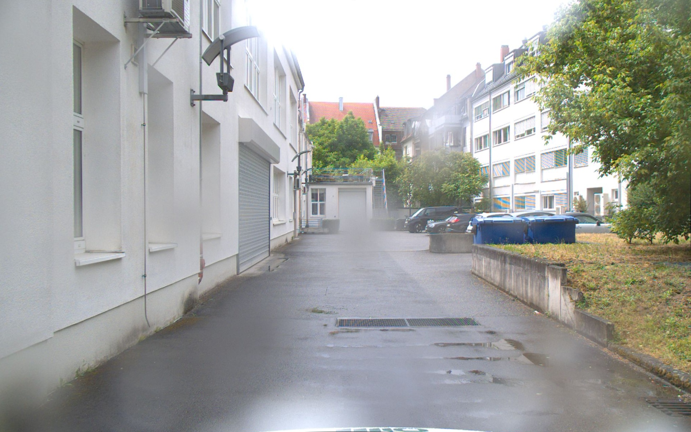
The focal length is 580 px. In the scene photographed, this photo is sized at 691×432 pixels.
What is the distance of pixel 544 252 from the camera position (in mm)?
10896

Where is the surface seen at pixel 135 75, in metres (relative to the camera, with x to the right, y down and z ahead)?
(-2.55, -1.54, 6.87)

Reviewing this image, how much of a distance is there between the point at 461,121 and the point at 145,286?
60.5 m

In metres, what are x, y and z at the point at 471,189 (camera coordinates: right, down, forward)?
(11.51, -2.13, 55.69)

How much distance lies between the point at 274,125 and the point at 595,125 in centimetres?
1449

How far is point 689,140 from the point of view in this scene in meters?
8.46

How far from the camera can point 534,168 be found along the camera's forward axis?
47.2 m

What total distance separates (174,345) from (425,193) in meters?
50.3

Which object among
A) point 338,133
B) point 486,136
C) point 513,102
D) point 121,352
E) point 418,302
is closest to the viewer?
point 121,352

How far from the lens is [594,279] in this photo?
8.55 meters

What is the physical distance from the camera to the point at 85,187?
6.06m

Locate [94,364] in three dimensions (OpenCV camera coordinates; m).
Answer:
(-2.52, 1.43, 5.71)

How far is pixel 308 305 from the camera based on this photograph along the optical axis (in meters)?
10.3

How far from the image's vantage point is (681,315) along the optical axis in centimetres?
706

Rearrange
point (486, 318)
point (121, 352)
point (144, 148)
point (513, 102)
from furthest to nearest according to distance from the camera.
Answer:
point (513, 102) > point (486, 318) > point (144, 148) > point (121, 352)

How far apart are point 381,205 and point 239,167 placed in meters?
44.9

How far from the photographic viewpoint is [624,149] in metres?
10.7

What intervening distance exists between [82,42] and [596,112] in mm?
7608

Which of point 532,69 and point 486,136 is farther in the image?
point 486,136

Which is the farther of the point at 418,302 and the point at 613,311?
the point at 418,302

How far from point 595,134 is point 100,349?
9376 millimetres

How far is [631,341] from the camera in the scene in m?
6.87

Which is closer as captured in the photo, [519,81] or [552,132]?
[519,81]
